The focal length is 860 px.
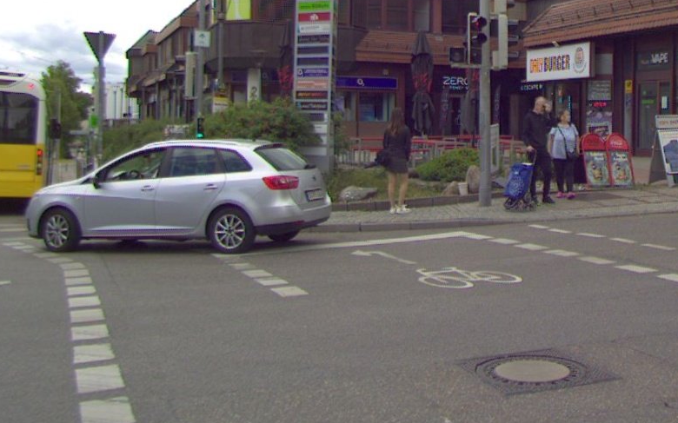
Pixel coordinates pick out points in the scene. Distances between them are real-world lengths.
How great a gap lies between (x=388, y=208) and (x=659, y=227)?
472cm

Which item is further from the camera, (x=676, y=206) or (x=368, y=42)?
(x=368, y=42)

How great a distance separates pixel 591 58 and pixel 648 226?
1510cm

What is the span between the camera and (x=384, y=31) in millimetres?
36958

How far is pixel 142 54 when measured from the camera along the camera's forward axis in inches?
3089

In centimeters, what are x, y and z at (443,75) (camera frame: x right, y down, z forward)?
(468, -584, 3800)

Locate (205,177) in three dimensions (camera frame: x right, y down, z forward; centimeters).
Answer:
(-166, -44, 1137)

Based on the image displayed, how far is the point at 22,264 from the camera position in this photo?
411 inches

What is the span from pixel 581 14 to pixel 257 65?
16883 mm

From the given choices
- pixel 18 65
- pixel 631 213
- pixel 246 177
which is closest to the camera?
pixel 246 177

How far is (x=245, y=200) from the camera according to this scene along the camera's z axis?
1131 centimetres

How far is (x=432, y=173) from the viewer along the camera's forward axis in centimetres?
1745

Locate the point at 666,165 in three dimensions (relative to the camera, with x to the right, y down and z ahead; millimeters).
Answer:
(6651, -838, 16698)

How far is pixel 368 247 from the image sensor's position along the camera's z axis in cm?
1060

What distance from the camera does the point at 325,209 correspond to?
37.3 feet

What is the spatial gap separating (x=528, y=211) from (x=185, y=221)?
5.09m

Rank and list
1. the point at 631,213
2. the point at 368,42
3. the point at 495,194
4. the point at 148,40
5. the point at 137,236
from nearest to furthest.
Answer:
the point at 631,213
the point at 137,236
the point at 495,194
the point at 368,42
the point at 148,40

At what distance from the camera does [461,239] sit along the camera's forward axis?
1088 centimetres

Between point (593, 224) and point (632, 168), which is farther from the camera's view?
point (632, 168)

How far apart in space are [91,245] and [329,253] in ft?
12.1

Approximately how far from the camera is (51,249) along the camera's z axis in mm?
11828

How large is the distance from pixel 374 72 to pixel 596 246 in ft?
92.9
